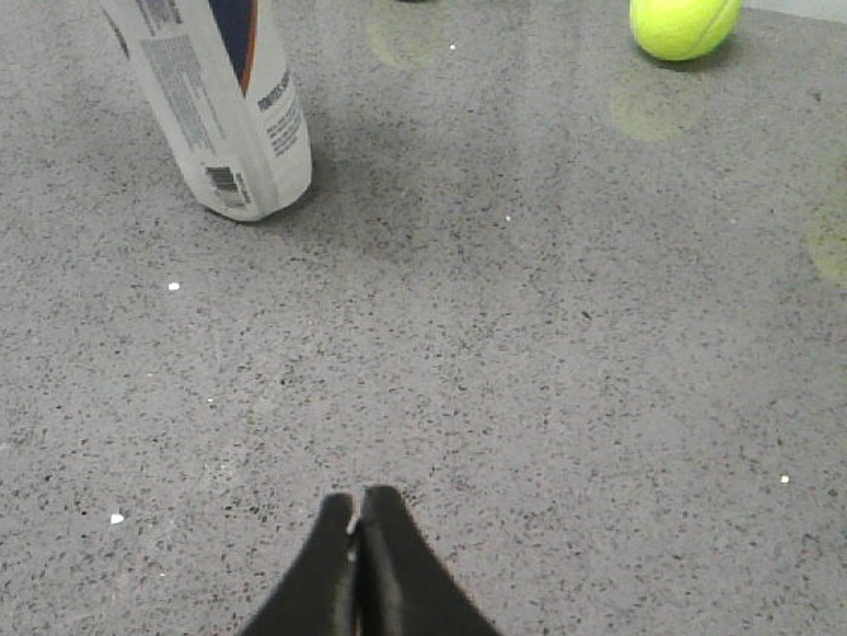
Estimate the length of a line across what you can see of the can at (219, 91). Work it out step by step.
True size: about 7.3 cm
Edge pixels: (157, 121), (285, 60)
Size in pixels = sqrt((285 - 157)^2 + (121 - 60)^2) = 142 px
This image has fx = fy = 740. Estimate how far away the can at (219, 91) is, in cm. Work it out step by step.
Depth = focal length * true size / size in pixels = 740 * 7.3 / 142 = 38.0 cm
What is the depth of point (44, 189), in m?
0.449
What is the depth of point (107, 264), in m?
0.404
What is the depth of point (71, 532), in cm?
30.0
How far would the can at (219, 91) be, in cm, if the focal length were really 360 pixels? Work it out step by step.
Depth = focal length * true size / size in pixels = 360 * 7.3 / 142 = 18.5 cm
